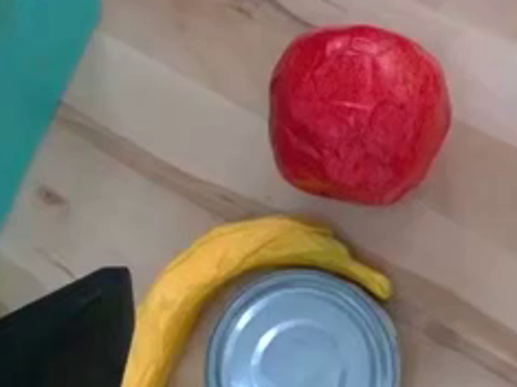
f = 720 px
- gripper aperture needed for the red fruit seen at <361, 108>? Measure in m. A rough figure will do. Answer in a sentence.
- The red fruit seen at <361, 108> is approximately 0.07 meters in width.
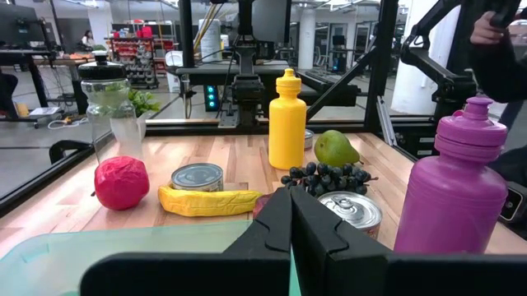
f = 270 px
- gripper aperture needed for the yellow squeeze bottle seen at <288, 106>? Measure in m. A rough figure will do. Answer in a sentence.
- The yellow squeeze bottle seen at <288, 106> is approximately 0.07 meters in width.
